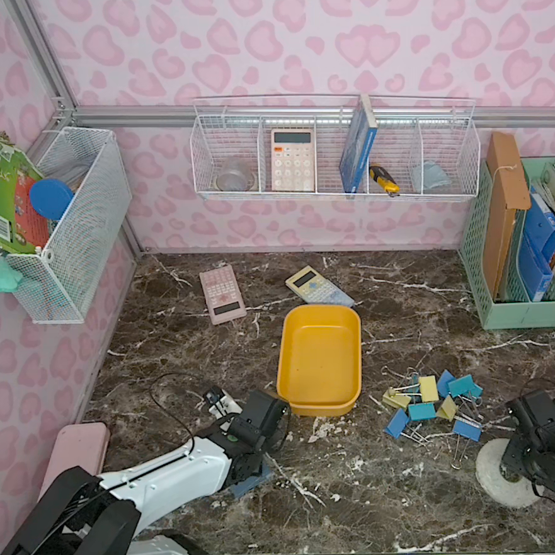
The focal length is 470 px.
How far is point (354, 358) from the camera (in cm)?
97.1
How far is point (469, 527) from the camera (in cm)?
80.9
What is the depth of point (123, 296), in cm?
119.8
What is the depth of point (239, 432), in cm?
70.5
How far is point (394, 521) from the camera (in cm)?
81.3
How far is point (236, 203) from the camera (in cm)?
116.8
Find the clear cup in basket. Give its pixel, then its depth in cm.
(228, 181), 98.0 cm
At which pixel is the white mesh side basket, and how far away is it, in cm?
(94, 164), 83.7 cm
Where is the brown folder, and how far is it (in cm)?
(506, 192), 85.5 cm
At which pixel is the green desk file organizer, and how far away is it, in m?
(547, 242), 0.975 m
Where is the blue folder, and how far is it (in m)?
(542, 233), 0.984 m
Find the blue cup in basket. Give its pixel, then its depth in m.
(428, 176), 1.034 m
